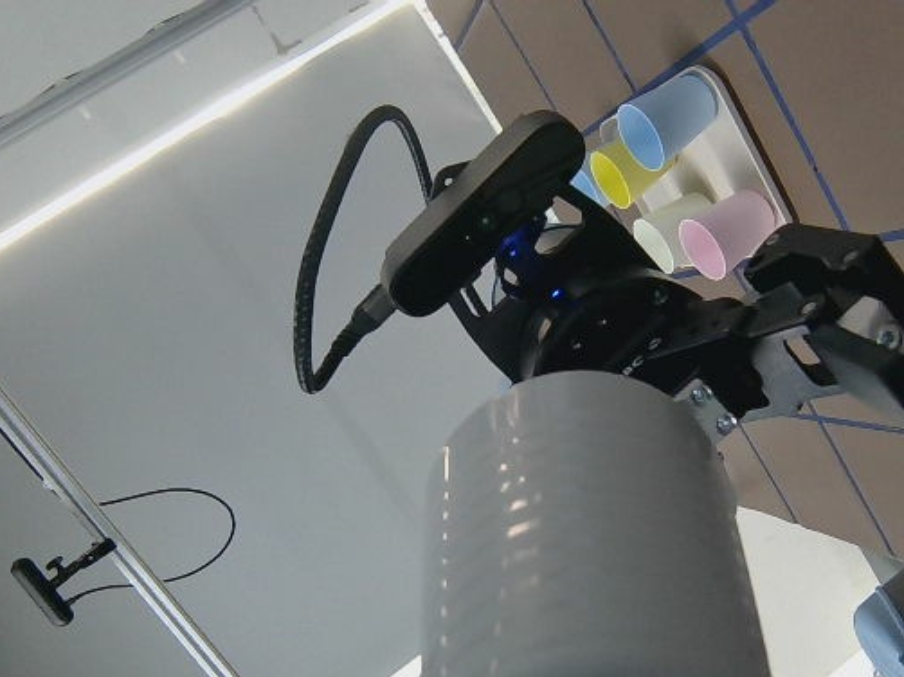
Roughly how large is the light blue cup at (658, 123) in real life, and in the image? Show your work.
True span: about 10.5 cm
Edges: (627, 147), (709, 85)
Apparent span = sqrt((709 - 627)^2 + (147 - 85)^2) = 103 px
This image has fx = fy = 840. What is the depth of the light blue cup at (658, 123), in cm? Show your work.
Depth = focal length * true span / apparent span = 840 * 10.5 / 103 = 85.6 cm
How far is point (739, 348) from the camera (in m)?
0.252
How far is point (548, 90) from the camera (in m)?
1.199
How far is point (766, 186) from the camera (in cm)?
88.6
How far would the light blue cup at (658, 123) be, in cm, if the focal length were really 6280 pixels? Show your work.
Depth = focal length * true span / apparent span = 6280 * 10.5 / 103 = 640.2 cm
